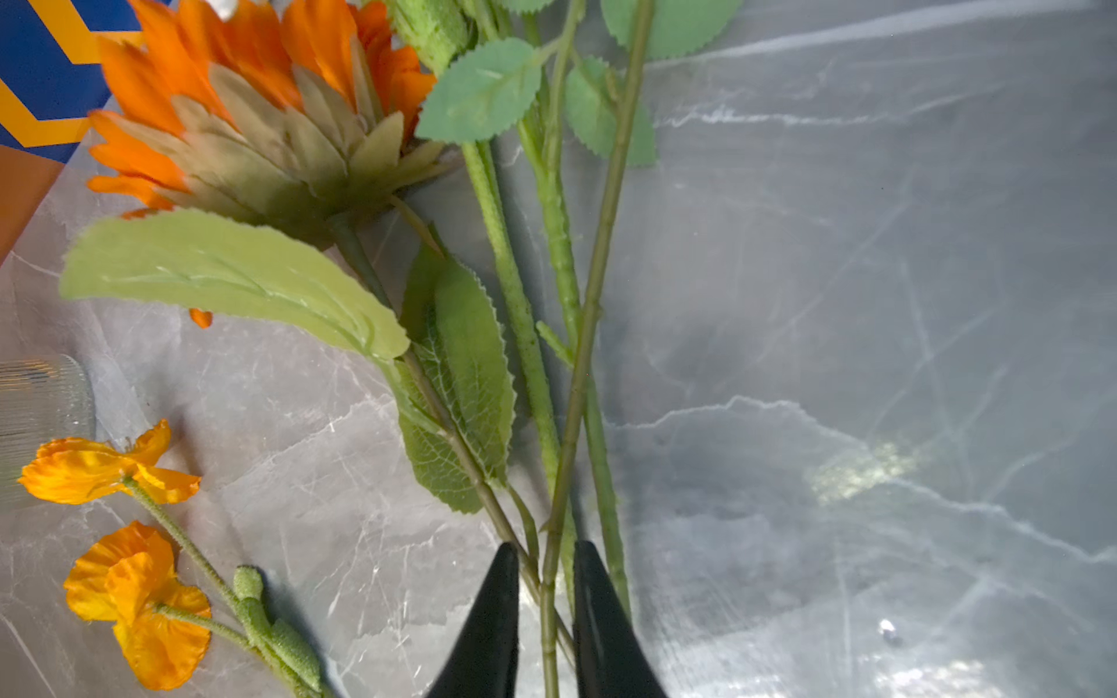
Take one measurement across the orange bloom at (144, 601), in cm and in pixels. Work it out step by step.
Physical size ≈ 7.1 cm
Edge pixels: (92, 546), (200, 660)
Apparent size = √((200 - 92)² + (660 - 546)²) = 157 px
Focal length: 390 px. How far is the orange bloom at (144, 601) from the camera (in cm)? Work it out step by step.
Depth = focal length · physical size / apparent size = 390 · 7.1 / 157 = 17.6 cm
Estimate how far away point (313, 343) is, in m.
0.168
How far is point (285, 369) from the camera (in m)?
0.174
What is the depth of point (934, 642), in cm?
8.9
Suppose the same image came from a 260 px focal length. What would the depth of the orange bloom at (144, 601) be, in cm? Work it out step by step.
Depth = focal length · physical size / apparent size = 260 · 7.1 / 157 = 11.8 cm
